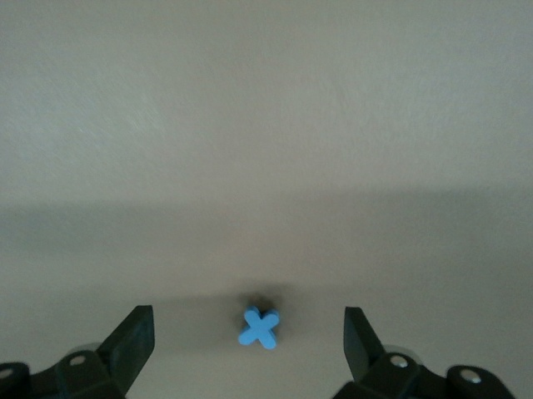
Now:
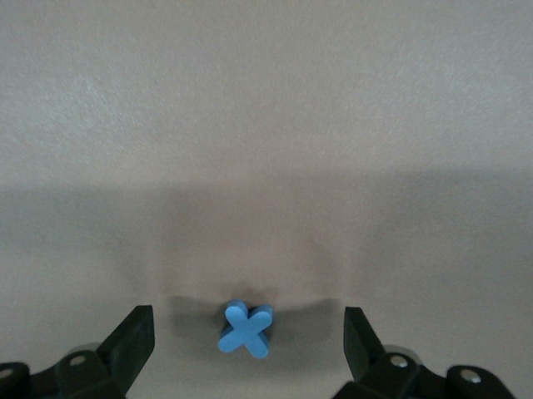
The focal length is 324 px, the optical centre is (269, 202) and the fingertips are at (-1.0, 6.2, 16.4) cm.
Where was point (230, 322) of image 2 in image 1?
[247, 322]
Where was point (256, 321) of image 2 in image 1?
[267, 321]
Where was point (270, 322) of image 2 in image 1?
[278, 321]
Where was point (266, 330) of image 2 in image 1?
[274, 328]
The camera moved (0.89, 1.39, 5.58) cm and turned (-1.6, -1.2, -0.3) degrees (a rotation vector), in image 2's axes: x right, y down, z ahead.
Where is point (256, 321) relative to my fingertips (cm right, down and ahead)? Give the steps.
Match in image 1: (267, 321)
Lens distortion: small
With the camera's turn undone = (267, 321) rotated by (1.6, 1.2, 0.3) degrees = (273, 311)
Shift in x = 273 - 256 = 17 px
Pixels from centre = 273 - 269 = 4 px
Depth = (focal length * move right - pixels from centre * move ahead) / shift = (324 * 0.89 - 4 * 5.58) / 17 = (288.36 - 22.32) / 17 = 266.04 / 17 = 15.6 cm
Right of the camera = (x - centre x) * depth / focal length = (256 - 269) * 15.6 / 324 = -0.6 cm
Down from the camera = (y - centre y) * depth / focal length = (321 - 202) * 15.6 / 324 = 5.7 cm
From the fingertips = (right, down, depth) - fingertips = (-0.6, 5.7, 15.6) - (-1.0, 6.2, 16.4) = (0.4, -0.5, -0.8) cm
Between the fingers? yes
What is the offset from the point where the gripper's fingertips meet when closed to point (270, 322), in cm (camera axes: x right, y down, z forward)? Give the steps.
Match in image 1: (278, 321)
Lens distortion: small
With the camera's turn undone = (278, 321) rotated by (1.6, 1.2, 0.3) degrees = (284, 311)
Shift in x = 284 - 270 = 14 px
Pixels from centre = 284 - 269 = 15 px
Depth = (focal length * move right - pixels from centre * move ahead) / shift = (324 * 0.89 - 15 * 5.58) / 14 = (288.36 - 83.7) / 14 = 204.66 / 14 = 14.6 cm
Right of the camera = (x - centre x) * depth / focal length = (270 - 269) * 14.6 / 324 = 0.0 cm
Down from the camera = (y - centre y) * depth / focal length = (322 - 202) * 14.6 / 324 = 5.4 cm
From the fingertips = (right, down, depth) - fingertips = (0.0, 5.4, 14.6) - (-1.0, 6.2, 16.4) = (1.0, -0.8, -1.8) cm
Between the fingers? yes
